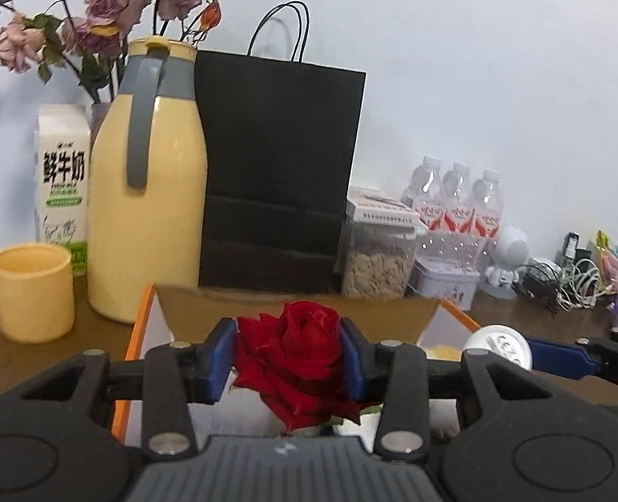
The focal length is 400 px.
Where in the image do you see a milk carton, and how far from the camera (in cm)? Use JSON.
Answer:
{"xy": [62, 188], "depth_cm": 43.7}

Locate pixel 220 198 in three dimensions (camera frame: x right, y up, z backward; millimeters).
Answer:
(-122, 71, -533)

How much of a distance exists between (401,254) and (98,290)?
0.411 metres

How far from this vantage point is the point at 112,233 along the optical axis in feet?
1.243

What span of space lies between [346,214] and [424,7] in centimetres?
40.1

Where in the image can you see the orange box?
(136, 343)

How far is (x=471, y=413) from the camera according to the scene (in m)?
0.079

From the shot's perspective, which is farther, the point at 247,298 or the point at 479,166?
the point at 479,166

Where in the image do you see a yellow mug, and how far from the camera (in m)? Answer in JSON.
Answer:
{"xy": [29, 291], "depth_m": 0.311}

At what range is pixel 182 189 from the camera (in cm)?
39.9

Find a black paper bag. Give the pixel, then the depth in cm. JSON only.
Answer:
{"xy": [279, 177], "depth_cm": 53.4}

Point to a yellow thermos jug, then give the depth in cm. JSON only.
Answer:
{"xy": [148, 193], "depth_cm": 37.2}

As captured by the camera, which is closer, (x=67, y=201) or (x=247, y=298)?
(x=247, y=298)

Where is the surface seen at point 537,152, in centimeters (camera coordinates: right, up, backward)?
(46.6, 19.1, -69.1)

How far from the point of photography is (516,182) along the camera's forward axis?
0.705 meters

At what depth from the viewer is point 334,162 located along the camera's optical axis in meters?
0.530

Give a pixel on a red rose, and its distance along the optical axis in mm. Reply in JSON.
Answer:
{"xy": [295, 353], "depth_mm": 130}

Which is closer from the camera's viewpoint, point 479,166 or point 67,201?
point 67,201

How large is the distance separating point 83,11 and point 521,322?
2.964 ft

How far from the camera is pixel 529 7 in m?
0.592

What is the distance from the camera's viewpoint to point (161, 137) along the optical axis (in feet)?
1.207

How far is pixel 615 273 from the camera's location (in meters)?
0.707

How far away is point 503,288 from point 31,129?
926 millimetres
